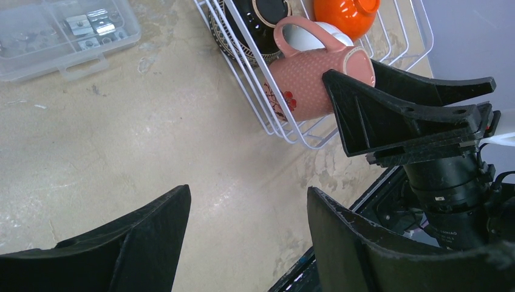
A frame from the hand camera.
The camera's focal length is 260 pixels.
When the dish rack located at [311, 133] is moved over to the salmon-pink mug, does it end up farther from the camera or closer to it?

Closer

Determine whether the salmon-pink mug must be displaced right or left in the image frame to align with the gripper.

Left

Which is it in the photo: is the salmon-pink mug up or down from the dish rack located at [311, 133]?

Up

hand right of the dish rack located at [311, 133]? (yes/no)

No

